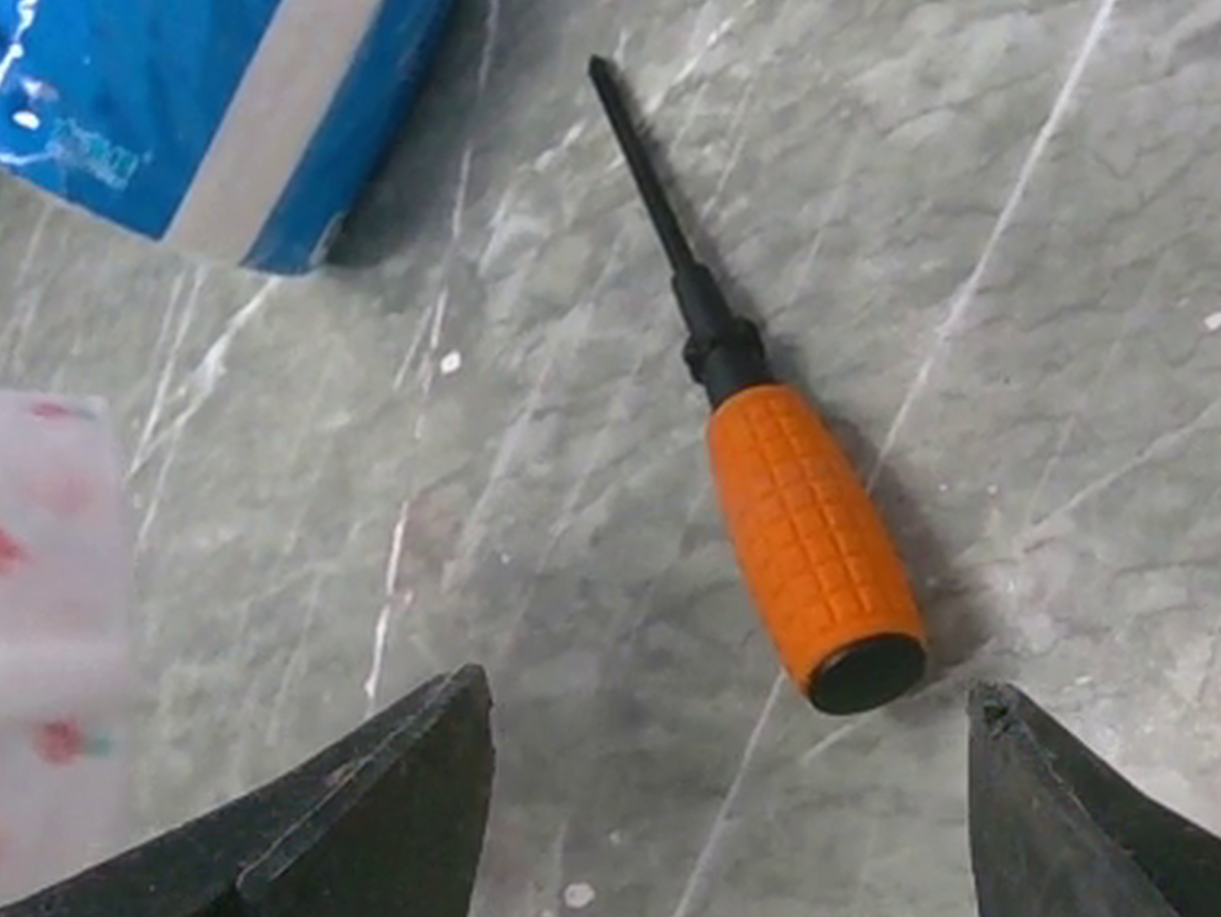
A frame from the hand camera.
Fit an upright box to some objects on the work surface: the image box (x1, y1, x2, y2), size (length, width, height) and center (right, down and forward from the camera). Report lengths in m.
orange screwdriver: [588, 58, 927, 716]; [0.137, 0.025, 0.028]; [0.030, -0.014, 0.269] m

